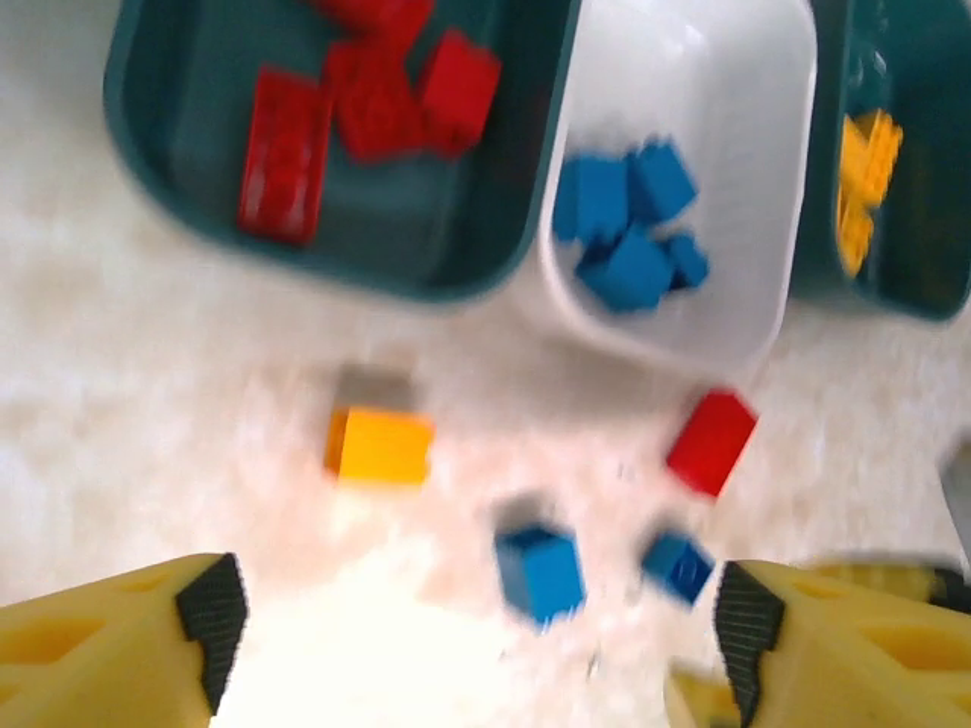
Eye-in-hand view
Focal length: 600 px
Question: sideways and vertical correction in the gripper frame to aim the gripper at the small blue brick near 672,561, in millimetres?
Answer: Move 113 mm right and 182 mm down.

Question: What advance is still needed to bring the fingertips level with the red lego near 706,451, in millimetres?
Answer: 237 mm in the pointing direction.

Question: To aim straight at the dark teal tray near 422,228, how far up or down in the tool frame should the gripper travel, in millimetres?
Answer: You need 3 mm up.

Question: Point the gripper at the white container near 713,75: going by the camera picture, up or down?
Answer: It's up.

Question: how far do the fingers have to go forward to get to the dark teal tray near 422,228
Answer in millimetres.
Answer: Looks like 233 mm.

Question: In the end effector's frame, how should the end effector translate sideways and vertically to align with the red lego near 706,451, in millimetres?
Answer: It's 138 mm right and 133 mm down.

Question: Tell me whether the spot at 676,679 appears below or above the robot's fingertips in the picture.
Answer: The spot at 676,679 appears below the robot's fingertips in the picture.

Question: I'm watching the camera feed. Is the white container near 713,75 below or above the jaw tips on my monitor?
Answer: In the photo, the white container near 713,75 is above the jaw tips.

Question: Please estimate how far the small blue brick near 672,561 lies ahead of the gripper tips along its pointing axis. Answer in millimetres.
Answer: About 194 mm, forward only.

